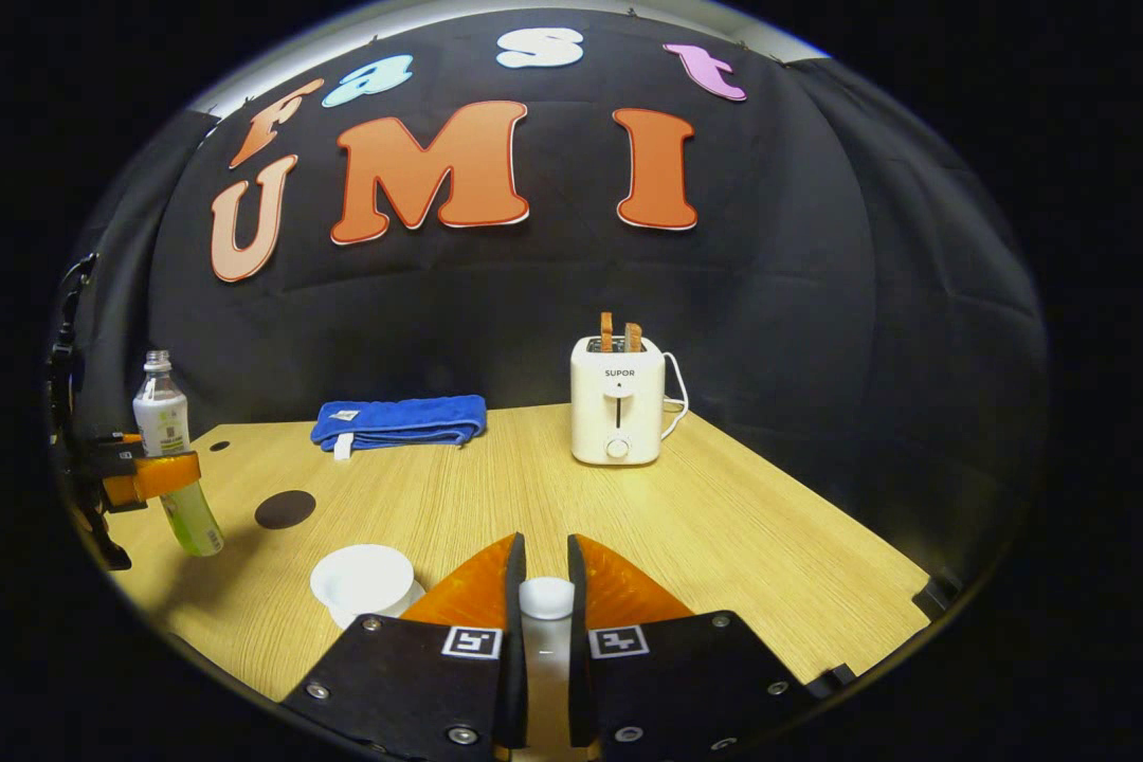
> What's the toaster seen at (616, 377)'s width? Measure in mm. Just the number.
124
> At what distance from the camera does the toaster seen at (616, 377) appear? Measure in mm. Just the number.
417
